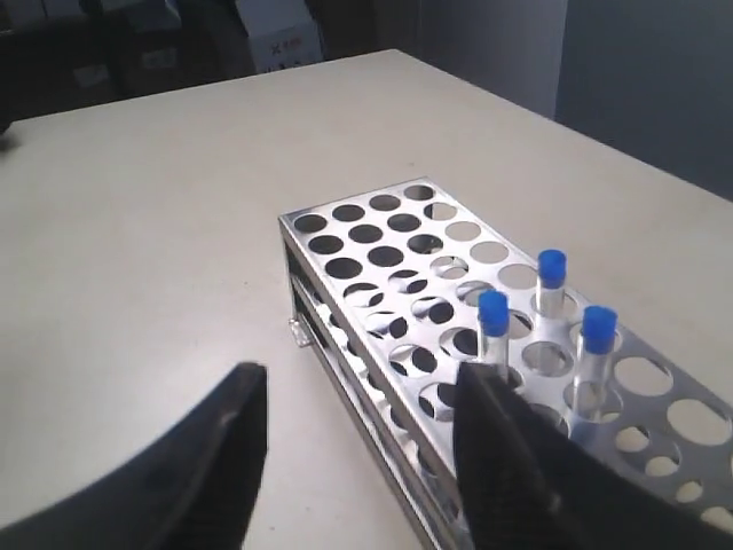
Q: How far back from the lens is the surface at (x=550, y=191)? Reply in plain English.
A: 535 millimeters.
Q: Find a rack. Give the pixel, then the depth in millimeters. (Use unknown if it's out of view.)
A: (x=367, y=229), 344 millimeters
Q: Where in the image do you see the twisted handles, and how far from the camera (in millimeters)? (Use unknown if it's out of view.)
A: unknown
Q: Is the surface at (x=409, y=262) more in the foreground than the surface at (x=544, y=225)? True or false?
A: true
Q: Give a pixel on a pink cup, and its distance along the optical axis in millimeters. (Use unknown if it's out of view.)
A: unknown
